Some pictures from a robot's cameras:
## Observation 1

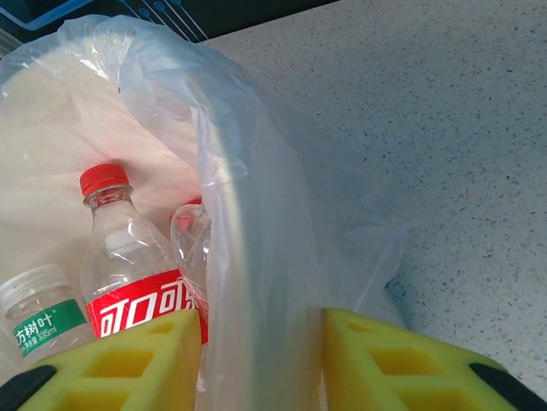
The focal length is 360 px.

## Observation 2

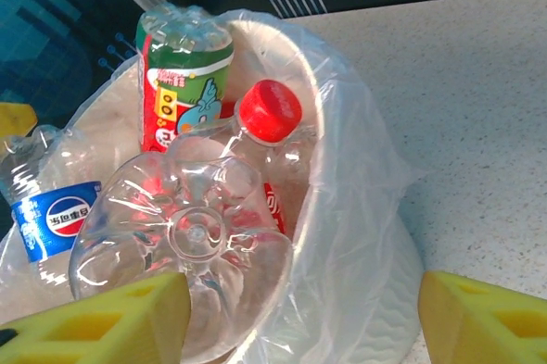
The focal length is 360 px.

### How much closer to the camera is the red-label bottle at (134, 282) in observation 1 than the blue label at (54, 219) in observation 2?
4.0 cm.

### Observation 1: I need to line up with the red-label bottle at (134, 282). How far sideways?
Left 7.0 cm.

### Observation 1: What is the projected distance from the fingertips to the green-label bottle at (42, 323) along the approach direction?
9.9 cm.

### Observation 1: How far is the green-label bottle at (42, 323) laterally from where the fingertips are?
Left 13.7 cm.

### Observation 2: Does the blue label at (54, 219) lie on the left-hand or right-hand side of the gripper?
Left.

